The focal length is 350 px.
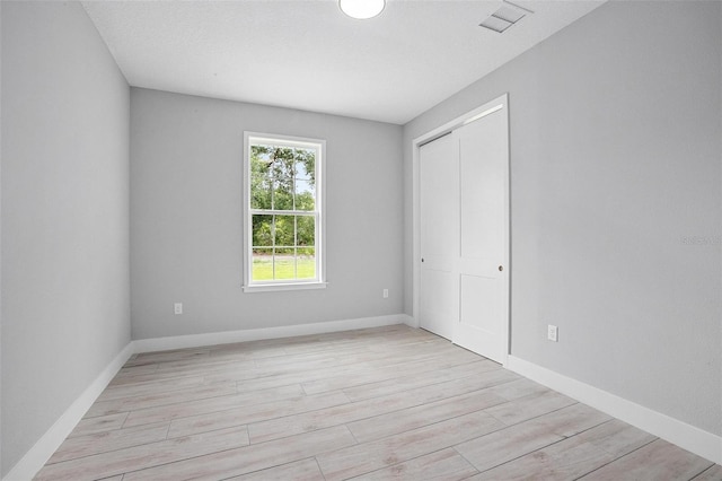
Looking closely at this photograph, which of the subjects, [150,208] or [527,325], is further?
[150,208]

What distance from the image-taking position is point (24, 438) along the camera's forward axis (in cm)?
159

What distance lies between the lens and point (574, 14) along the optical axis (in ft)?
8.02

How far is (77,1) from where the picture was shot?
2.23 meters

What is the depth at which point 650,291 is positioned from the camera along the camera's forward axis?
6.89ft

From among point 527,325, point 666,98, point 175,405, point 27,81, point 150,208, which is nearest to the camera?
point 27,81

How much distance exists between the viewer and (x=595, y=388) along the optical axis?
2387mm

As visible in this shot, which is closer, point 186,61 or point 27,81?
point 27,81

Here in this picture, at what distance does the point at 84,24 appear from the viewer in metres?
2.34

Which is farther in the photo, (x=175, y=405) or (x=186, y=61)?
(x=186, y=61)

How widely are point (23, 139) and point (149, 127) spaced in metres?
2.15

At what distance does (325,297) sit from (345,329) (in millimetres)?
483

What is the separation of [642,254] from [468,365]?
165cm

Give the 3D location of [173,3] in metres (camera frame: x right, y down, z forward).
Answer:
(-1.25, -1.57, 2.33)

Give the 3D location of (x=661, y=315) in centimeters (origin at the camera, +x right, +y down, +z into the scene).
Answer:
(176, 44, 205)

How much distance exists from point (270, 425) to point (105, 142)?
247cm

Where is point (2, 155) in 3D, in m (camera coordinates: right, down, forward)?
(-1.51, -0.36, 1.47)

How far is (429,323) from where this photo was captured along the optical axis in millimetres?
4344

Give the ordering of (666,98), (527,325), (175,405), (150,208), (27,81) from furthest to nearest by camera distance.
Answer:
(150,208), (527,325), (175,405), (666,98), (27,81)

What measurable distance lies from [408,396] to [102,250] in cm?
256

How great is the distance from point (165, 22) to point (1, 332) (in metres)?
2.22

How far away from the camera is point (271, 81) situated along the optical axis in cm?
345

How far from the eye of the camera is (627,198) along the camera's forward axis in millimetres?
2211
